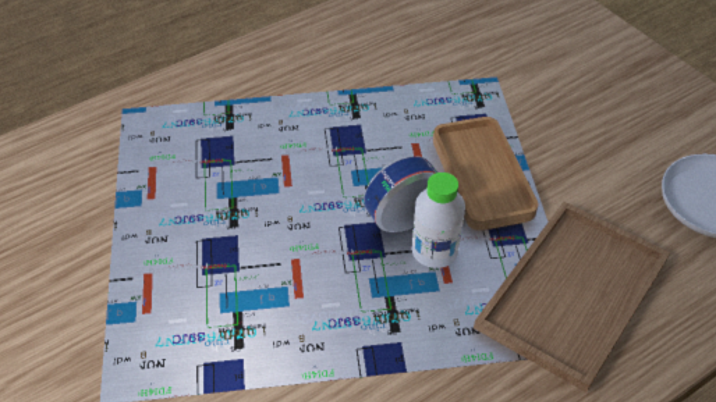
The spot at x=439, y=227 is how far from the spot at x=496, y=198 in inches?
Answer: About 5.4 in.
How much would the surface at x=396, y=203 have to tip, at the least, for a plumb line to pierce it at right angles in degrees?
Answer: About 89 deg.
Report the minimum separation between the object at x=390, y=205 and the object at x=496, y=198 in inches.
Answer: About 1.1 in.
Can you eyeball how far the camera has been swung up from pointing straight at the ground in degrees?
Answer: About 41 deg.
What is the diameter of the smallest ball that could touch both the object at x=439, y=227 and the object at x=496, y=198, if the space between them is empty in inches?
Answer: About 1.0 in.
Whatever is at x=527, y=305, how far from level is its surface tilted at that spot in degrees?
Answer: About 0 deg.
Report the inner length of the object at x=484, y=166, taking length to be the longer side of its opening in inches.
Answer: About 5.7 in.
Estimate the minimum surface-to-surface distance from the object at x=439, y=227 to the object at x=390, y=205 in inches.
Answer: About 0.4 in.
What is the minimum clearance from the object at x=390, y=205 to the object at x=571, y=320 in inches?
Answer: About 4.1 in.
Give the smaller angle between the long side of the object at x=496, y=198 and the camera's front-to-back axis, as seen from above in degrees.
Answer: About 14 deg.
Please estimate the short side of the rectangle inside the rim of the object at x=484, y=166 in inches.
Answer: About 2.8 in.
